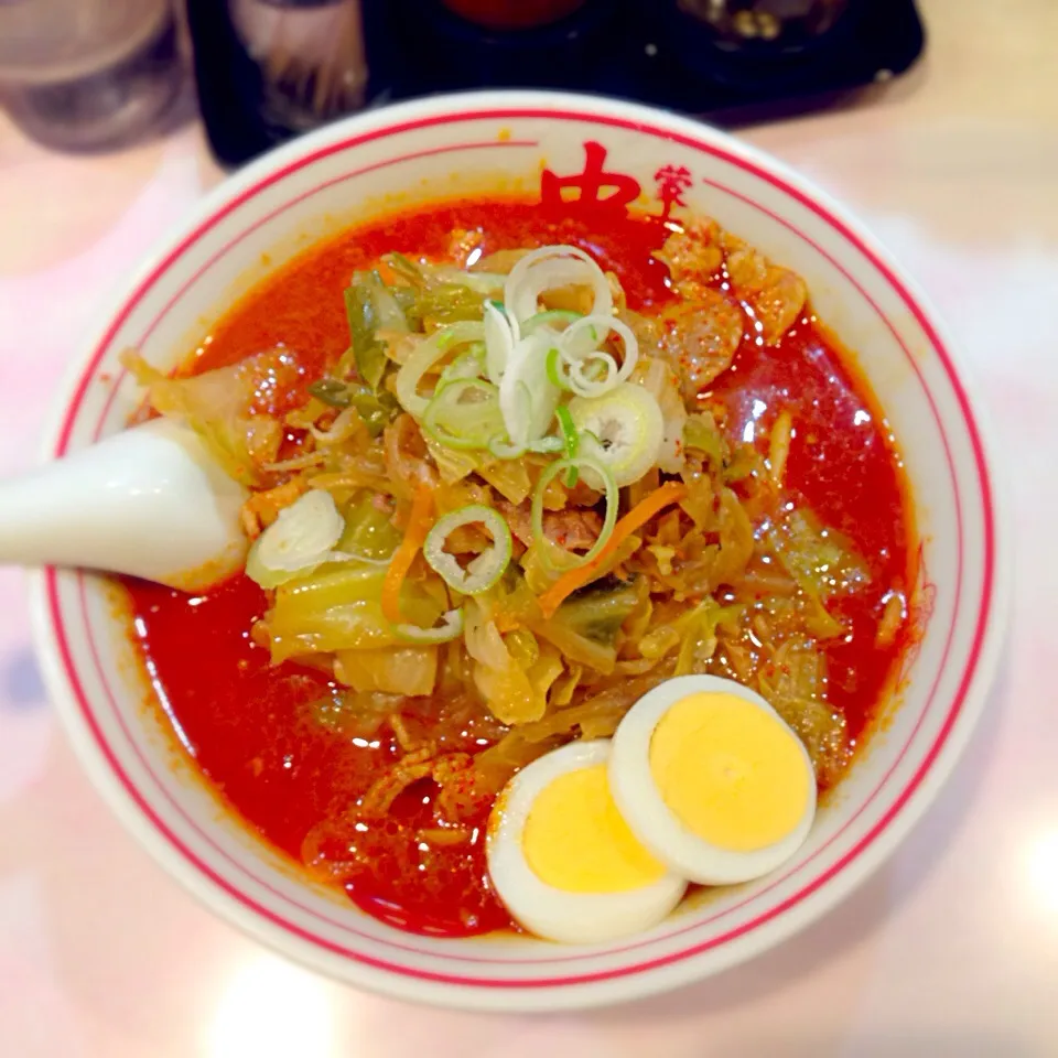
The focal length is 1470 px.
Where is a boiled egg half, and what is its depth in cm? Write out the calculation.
Position in the image: (574, 852)
Opposite edges: (526, 768), (623, 936)
Size in pixels = √((623 − 526)² + (936 − 768)²) = 194 px
Physical size ≈ 4.1 cm
Distance = focal length × physical size ÷ size in pixels = 1470 × 4.1 ÷ 194 = 31.1 cm
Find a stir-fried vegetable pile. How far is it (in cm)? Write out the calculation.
Position in the image: (527, 504)
Opposite edges: (152, 405), (863, 564)
Size in pixels = √((863 − 152)² + (564 − 405)²) = 729 px
Physical size ≈ 16.3 cm
Distance = focal length × physical size ÷ size in pixels = 1470 × 16.3 ÷ 729 = 32.9 cm
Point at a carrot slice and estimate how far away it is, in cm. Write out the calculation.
Position in the image: (612, 544)
Opposite edges: (541, 610), (679, 482)
Size in pixels = √((679 − 541)² + (610 − 482)²) = 188 px
Physical size ≈ 4.0 cm
Distance = focal length × physical size ÷ size in pixels = 1470 × 4.0 ÷ 188 = 31.3 cm
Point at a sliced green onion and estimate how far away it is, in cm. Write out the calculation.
Position in the image: (607, 518)
Opposite edges: (562, 567), (586, 455)
Size in pixels = √((586 − 562)² + (567 − 455)²) = 115 px
Physical size ≈ 2.4 cm
Distance = focal length × physical size ÷ size in pixels = 1470 × 2.4 ÷ 115 = 30.7 cm
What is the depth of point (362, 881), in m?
0.32
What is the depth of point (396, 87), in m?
0.41
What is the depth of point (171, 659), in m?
0.34
